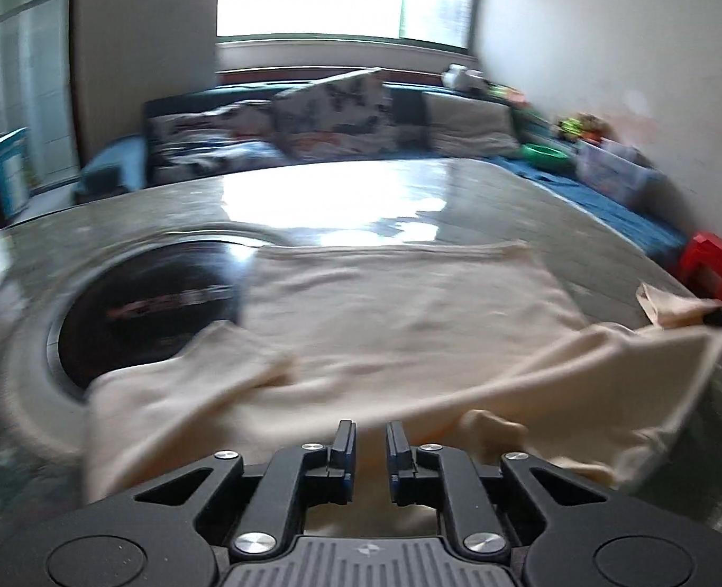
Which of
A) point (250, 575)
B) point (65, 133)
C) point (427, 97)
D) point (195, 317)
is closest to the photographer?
point (250, 575)

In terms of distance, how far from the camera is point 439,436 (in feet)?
0.613

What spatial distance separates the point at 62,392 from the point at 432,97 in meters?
2.313

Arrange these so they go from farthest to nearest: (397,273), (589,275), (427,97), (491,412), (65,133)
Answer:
1. (65,133)
2. (427,97)
3. (589,275)
4. (397,273)
5. (491,412)

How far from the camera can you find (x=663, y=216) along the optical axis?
1.655m

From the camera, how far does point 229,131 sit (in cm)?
168.6

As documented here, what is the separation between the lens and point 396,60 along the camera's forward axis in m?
2.561

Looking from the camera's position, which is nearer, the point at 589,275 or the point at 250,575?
the point at 250,575

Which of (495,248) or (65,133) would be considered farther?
(65,133)

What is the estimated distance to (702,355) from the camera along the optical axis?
21.6 cm

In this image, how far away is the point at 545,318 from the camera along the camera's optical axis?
12.22 inches

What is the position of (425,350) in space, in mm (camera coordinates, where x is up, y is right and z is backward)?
(-39, 44, -267)

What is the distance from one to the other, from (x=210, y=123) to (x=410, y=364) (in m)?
1.796

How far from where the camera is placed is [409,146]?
214.6 cm

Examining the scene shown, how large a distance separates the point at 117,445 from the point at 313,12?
9.761 feet

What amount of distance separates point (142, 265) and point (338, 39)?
266.7cm

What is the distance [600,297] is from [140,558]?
16.51 inches

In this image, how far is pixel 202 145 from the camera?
1.598m

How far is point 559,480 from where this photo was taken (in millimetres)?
79

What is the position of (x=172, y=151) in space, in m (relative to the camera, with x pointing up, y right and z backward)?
(0.657, -0.840, -1.549)

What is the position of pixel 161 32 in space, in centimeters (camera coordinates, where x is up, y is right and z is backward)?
(134.6, -99.4, -147.0)

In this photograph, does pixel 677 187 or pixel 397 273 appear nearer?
pixel 397 273

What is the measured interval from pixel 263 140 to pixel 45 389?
179.4 cm
